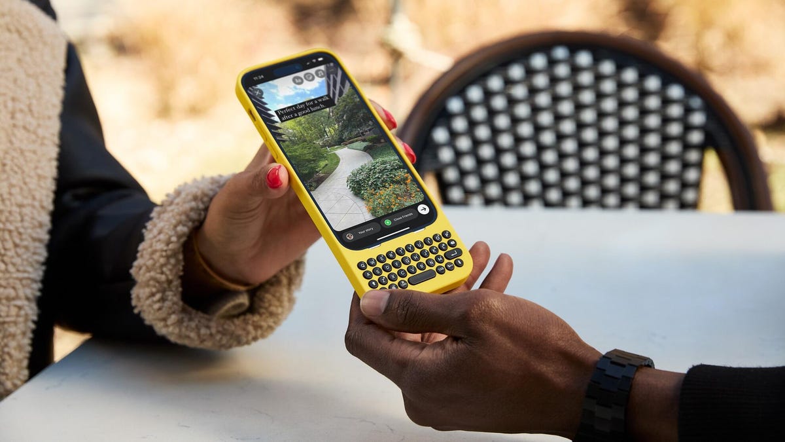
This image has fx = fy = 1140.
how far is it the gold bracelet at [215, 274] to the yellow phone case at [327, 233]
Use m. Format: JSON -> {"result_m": 0.108}
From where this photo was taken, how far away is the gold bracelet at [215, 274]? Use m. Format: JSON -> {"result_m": 0.756}
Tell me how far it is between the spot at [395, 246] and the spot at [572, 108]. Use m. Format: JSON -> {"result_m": 0.475}
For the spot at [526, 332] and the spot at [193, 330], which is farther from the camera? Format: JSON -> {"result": "spot at [193, 330]"}
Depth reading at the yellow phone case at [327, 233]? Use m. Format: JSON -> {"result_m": 0.687}
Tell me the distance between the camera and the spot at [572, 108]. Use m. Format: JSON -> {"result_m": 1.119}
